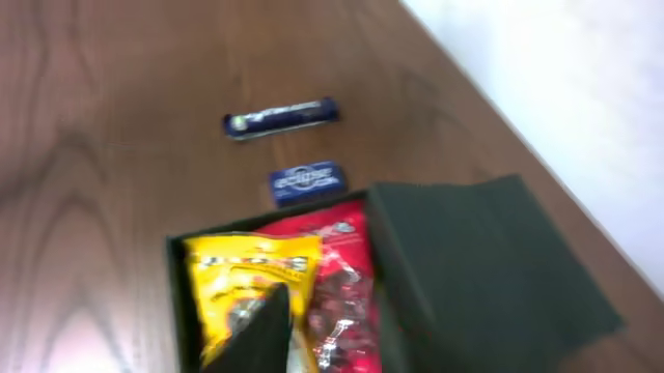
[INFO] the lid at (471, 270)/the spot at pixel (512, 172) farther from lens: The spot at pixel (512, 172).
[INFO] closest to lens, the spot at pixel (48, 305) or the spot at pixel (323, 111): The spot at pixel (48, 305).
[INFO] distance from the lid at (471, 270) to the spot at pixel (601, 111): 26 cm.
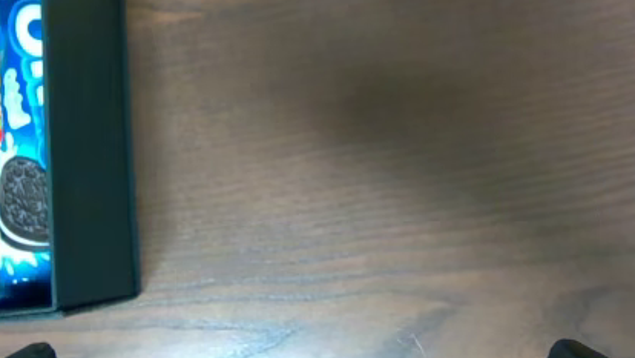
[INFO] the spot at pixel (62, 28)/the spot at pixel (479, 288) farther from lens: The spot at pixel (479, 288).
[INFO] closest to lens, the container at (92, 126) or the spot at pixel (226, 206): The container at (92, 126).
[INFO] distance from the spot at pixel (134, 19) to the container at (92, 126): 9 cm.
